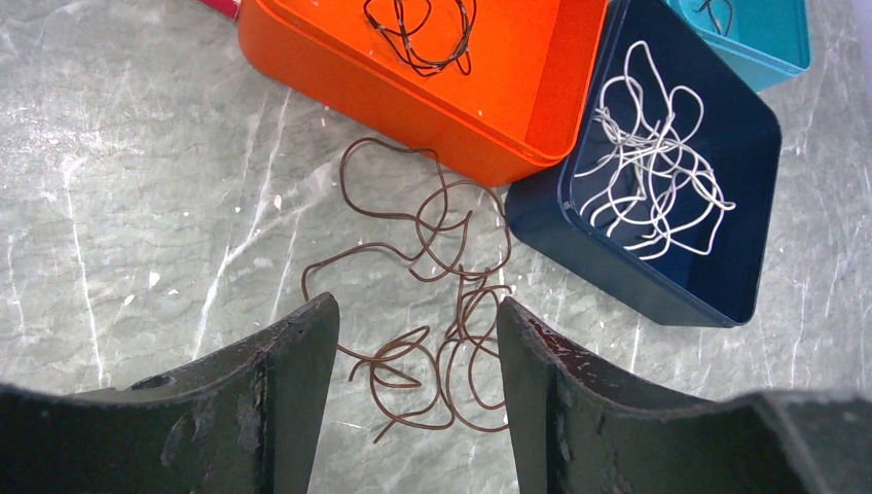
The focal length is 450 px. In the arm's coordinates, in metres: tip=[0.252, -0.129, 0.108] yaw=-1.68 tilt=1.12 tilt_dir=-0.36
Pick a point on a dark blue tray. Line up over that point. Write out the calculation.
Dark blue tray: pixel (658, 287)
Spot straight below the gripper: (338, 310)
Error right in the image ≈ 0.190 m
Error up in the image ≈ 0.018 m
Image right, in the arm's axes = (cos(yaw), sin(yaw)) = (cos(-1.68), sin(-1.68)) = (-0.109, -0.994)
Image up, in the arm's axes = (-sin(yaw), cos(yaw)) = (0.994, -0.109)
Move = error right · image right + error up · image up = 0.190 · (-0.109, -0.994) + 0.018 · (0.994, -0.109) = (-0.003, -0.191) m
New position = tip + move = (0.252, -0.129) + (-0.003, -0.191) = (0.249, -0.320) m
Distance to move = √((-0.003)² + (-0.191)²) = 0.191 m
Lined up before moving (within 0.02 m)? 0.191 ≥ 0.02, so no
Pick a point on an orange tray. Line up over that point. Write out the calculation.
Orange tray: pixel (495, 143)
Spot straight below the gripper: (338, 310)
Error right in the image ≈ 0.065 m
Error up in the image ≈ 0.088 m
Image right, in the arm's axes = (cos(yaw), sin(yaw)) = (cos(-1.68), sin(-1.68)) = (-0.109, -0.994)
Image up, in the arm's axes = (-sin(yaw), cos(yaw)) = (0.994, -0.109)
Move = error right · image right + error up · image up = 0.065 · (-0.109, -0.994) + 0.088 · (0.994, -0.109) = (0.080, -0.074) m
New position = tip + move = (0.252, -0.129) + (0.080, -0.074) = (0.332, -0.203) m
Distance to move = √(0.080² + (-0.074)²) = 0.109 m
Lined up before moving (within 0.02 m)? 0.109 ≥ 0.02, so no
